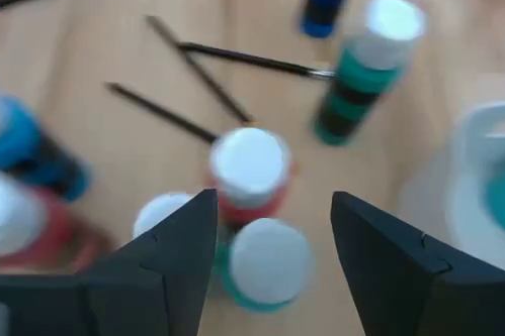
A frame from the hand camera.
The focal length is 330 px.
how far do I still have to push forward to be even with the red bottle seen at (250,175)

approximately 1.2 centimeters

